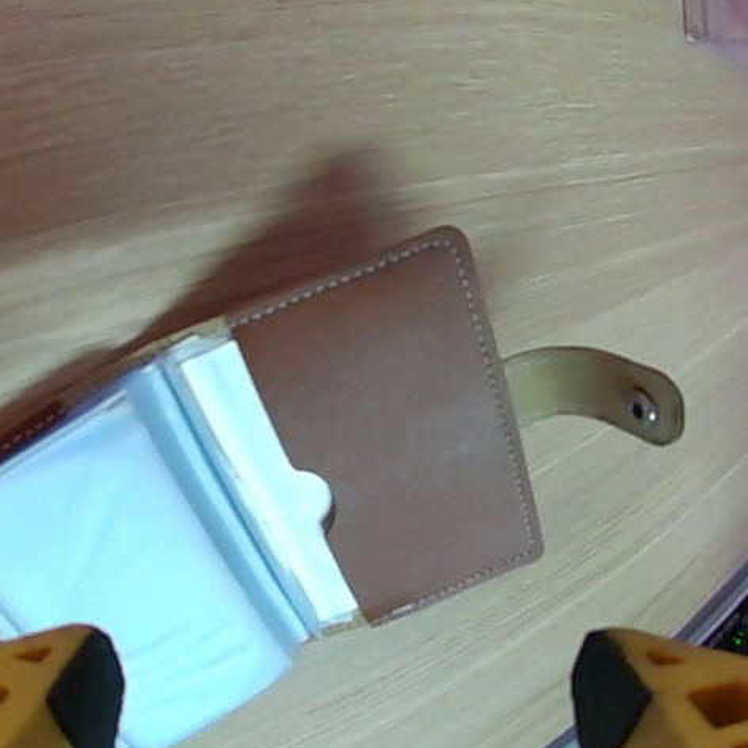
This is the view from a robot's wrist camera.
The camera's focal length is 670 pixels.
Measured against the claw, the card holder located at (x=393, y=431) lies right.
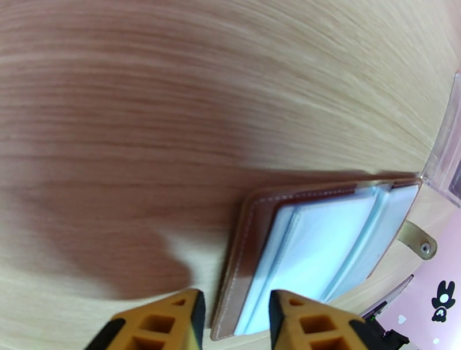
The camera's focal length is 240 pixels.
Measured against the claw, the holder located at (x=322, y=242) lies right.
